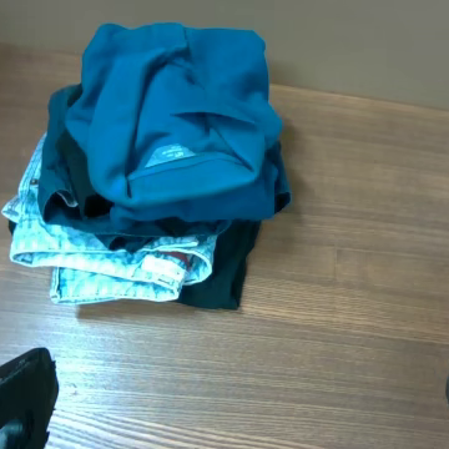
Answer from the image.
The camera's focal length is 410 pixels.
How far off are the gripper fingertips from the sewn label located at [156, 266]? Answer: Around 332 mm, I'd say.
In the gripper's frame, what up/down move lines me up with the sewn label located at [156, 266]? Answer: Go 146 mm down.
